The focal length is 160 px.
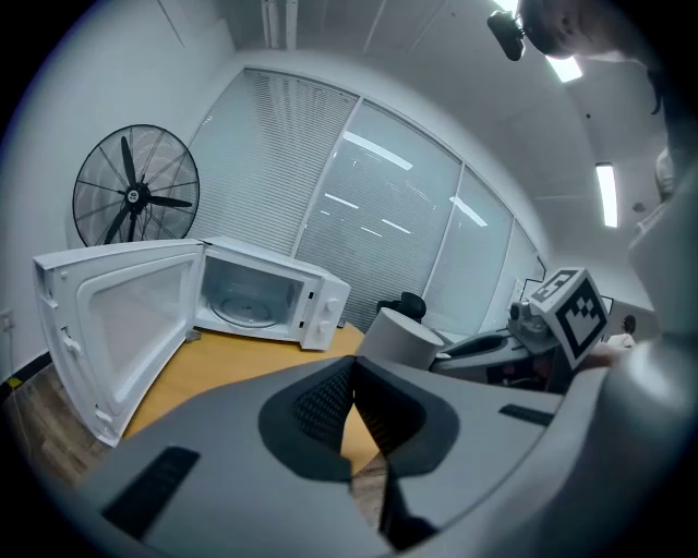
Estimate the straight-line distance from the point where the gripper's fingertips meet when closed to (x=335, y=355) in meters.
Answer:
0.505

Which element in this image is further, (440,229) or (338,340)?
(440,229)

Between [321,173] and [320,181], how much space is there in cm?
5.9

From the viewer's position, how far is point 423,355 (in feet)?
0.457

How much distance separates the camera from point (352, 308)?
4.012 ft

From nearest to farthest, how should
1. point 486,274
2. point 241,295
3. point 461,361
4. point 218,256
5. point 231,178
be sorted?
point 461,361 → point 218,256 → point 241,295 → point 231,178 → point 486,274

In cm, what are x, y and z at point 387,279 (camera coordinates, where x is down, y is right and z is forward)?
(1.1, 28.5, 125.3)

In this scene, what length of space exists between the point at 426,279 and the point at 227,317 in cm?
138.6

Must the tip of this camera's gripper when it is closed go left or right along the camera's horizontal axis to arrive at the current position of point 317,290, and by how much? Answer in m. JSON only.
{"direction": "left", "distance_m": 0.108}

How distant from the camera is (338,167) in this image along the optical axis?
1021 millimetres

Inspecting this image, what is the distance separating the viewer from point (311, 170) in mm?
983

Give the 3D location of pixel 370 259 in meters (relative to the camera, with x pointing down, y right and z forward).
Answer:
(-0.134, 0.142, 1.192)

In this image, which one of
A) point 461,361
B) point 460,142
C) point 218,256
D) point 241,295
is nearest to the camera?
point 461,361

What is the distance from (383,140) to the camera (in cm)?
105.3

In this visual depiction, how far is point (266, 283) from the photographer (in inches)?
25.78

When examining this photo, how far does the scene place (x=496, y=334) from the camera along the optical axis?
155 mm

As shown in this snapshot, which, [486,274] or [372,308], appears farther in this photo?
[486,274]

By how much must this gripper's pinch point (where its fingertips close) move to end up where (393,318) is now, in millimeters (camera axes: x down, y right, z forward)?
(-14, 33, 45)

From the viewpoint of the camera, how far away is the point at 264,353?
418mm

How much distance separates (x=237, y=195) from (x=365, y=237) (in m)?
0.926

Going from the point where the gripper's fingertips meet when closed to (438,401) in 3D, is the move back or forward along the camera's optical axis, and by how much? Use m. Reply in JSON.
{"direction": "back", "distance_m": 0.061}

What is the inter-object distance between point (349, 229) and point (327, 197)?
10.36 inches

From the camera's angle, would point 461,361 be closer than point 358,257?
Yes

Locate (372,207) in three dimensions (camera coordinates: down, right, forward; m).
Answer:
(-0.511, 0.155, 1.129)

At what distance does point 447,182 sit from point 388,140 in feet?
2.123

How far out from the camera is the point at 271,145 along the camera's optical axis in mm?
878

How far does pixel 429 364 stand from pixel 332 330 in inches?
16.40
